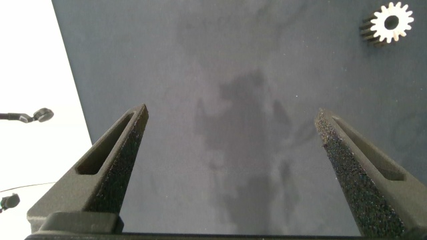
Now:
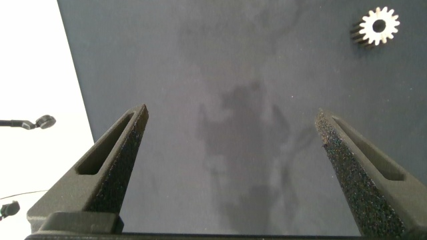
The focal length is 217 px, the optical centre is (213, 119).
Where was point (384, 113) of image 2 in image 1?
[392, 113]
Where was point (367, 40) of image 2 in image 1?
[378, 37]
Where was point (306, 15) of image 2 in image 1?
[313, 10]
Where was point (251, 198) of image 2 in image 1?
[252, 198]
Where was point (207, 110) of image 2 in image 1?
[208, 109]
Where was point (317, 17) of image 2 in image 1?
[325, 11]
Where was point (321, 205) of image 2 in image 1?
[323, 206]
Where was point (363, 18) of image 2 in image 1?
[374, 14]
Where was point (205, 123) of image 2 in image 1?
[205, 122]
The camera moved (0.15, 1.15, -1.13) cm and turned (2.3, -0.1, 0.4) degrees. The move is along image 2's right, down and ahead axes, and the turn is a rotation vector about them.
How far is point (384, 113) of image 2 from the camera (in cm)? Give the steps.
Match in image 1: (392, 113)
Lens distortion: small
Corrected for the turn = (392, 113) rotated by (-2.3, 0.1, -0.4) degrees = (393, 120)
Disparity in x = 393 − 384 = 9 px, too small to triangulate
Depth by eye ≈ 29.4 cm
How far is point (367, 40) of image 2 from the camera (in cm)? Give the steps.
Match in image 1: (378, 37)
Lens distortion: small
Corrected for the turn = (378, 37) rotated by (-2.3, 0.1, -0.4) degrees = (376, 46)
Disparity in x = 376 − 367 = 9 px, too small to triangulate
Depth by eye ≈ 26.6 cm
